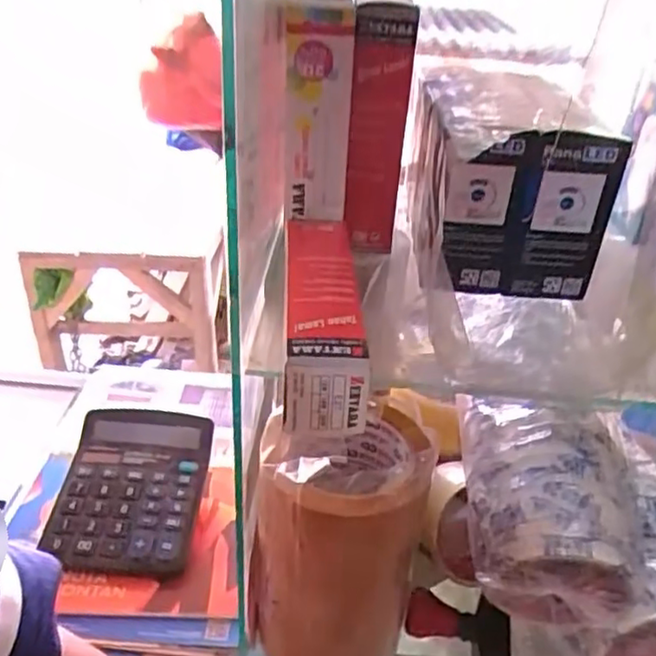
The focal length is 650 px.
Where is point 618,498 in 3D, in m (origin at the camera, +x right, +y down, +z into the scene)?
(0.194, 0.113, 0.435)

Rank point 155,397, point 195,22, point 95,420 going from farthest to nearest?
point 195,22
point 155,397
point 95,420

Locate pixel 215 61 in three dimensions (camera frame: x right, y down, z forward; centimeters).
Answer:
(-26.1, -61.8, 150.8)

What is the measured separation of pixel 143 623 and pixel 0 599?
182mm

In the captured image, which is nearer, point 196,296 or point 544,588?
point 544,588

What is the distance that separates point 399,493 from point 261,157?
0.23m

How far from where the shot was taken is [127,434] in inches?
23.88

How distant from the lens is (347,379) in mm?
298

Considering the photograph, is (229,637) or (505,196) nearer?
(505,196)

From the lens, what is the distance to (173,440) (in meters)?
0.60

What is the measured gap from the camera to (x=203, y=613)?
19.57 inches

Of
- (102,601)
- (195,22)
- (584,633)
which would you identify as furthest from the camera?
(195,22)

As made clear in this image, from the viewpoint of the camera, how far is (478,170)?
38.5 cm

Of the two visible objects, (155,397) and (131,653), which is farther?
(155,397)

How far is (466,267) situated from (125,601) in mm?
360

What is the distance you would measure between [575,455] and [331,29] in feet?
1.01

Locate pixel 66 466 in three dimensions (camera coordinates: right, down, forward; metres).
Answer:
(-0.249, 0.131, 0.620)

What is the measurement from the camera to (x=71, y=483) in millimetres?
567

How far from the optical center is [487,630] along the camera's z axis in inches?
19.33

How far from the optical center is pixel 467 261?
1.416ft

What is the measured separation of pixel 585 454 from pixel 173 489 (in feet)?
1.10

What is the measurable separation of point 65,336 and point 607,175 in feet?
7.97

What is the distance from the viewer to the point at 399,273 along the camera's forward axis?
572 mm
